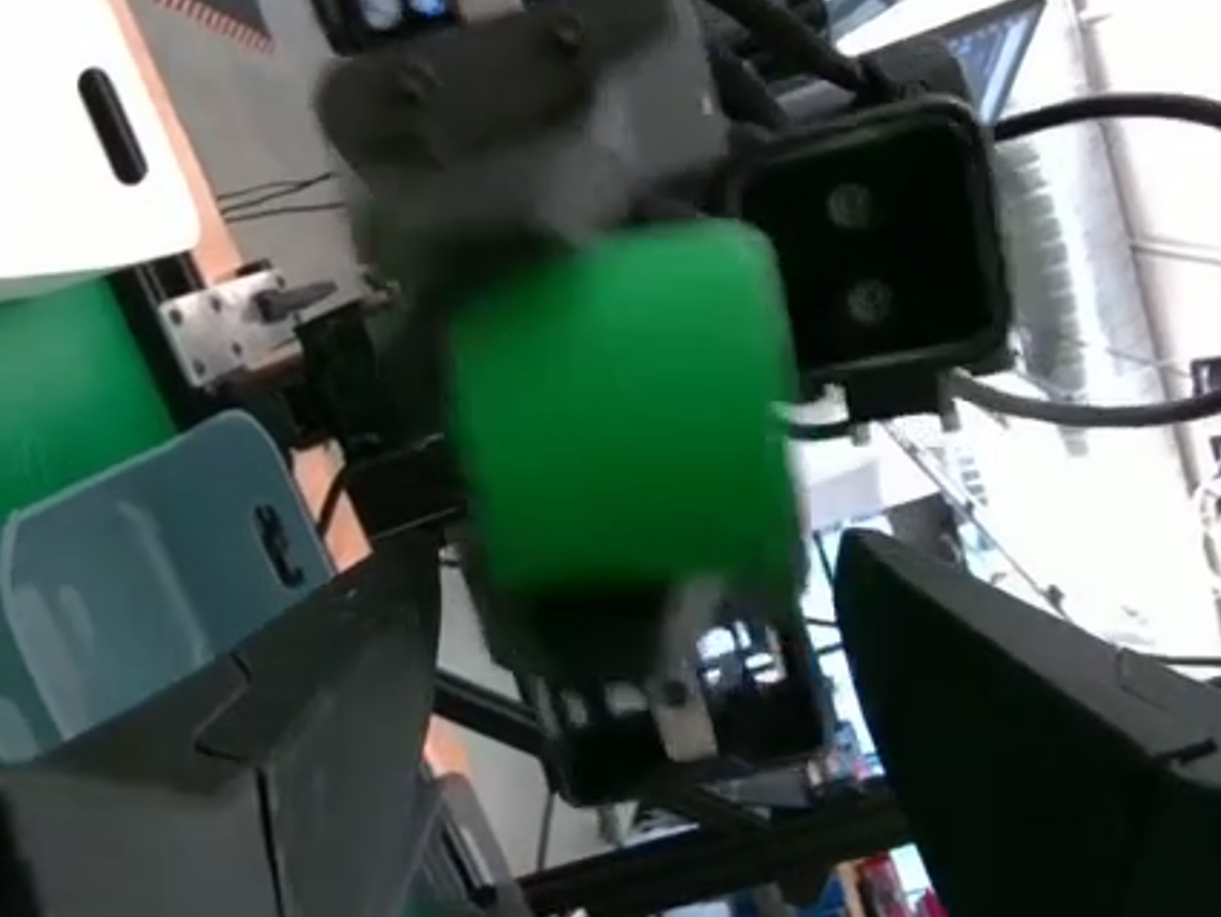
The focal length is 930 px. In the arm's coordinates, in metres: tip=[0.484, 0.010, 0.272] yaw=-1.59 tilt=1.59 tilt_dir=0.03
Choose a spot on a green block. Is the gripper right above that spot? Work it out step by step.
Green block: at (623, 351)
Going straight down, the gripper lands: left of the picture
Offset right in the picture ≈ -0.030 m, after correcting for the viewing angle (in raw pixels, the point is right of the landing spot)
Offset up in the picture ≈ -0.014 m
Picture right, in the arm's axes = (cos(yaw), sin(yaw)) = (cos(-1.59), sin(-1.59)) = (-0.019, -1.000)
Picture up, in the arm's axes = (-sin(yaw), cos(yaw)) = (1.000, -0.019)
Move = offset right · picture right + offset up · picture up = -0.030 · (-0.019, -1.000) + (-0.014) · (1.000, -0.019) = (-0.013, 0.030) m
New position = tip + move = (0.484, 0.010) + (-0.013, 0.030) = (0.471, 0.040) m
Distance to move = √((-0.013)² + 0.030²) = 0.033 m
Lined up (within 0.02 m)? 0.033 ≥ 0.02, so no
